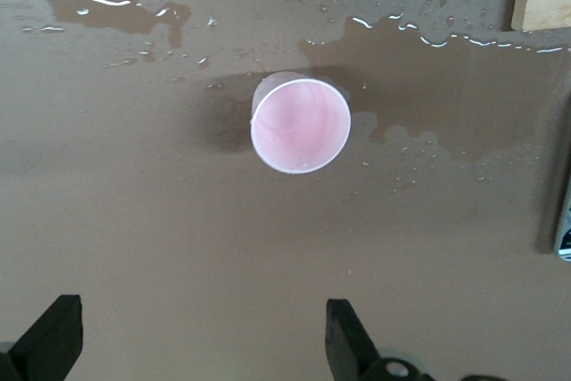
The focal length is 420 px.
Centring the puddle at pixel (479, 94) horizontally in the photo means moving it to the left.
Horizontal move in the image needed to bring the puddle to the cup: left.
